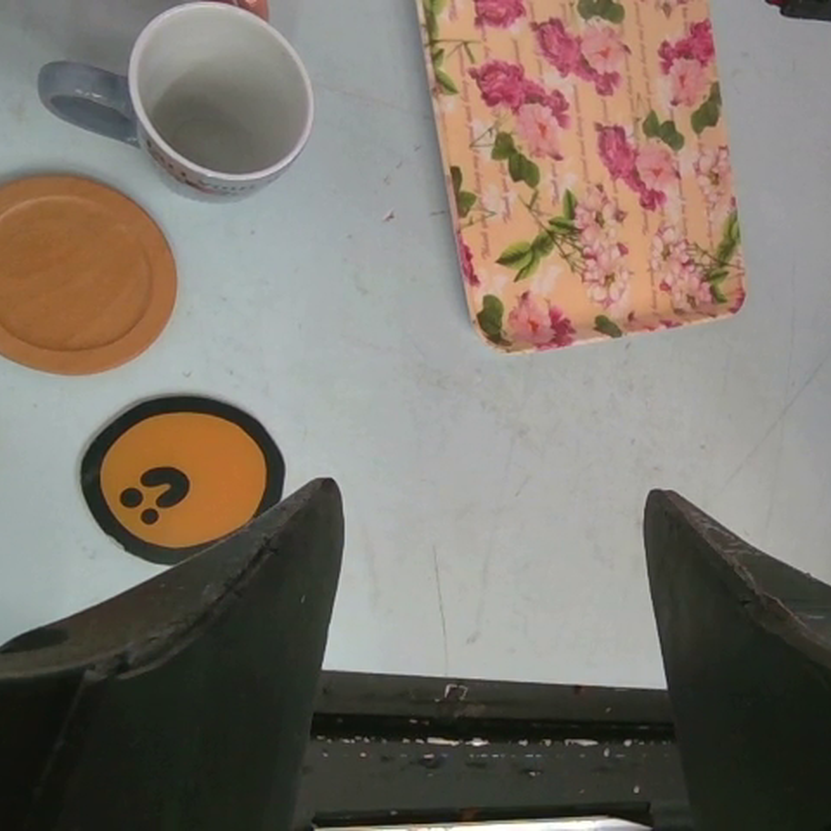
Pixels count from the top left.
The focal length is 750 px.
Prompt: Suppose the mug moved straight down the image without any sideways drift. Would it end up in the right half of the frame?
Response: no

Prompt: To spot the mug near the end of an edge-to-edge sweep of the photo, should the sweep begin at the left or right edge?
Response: right

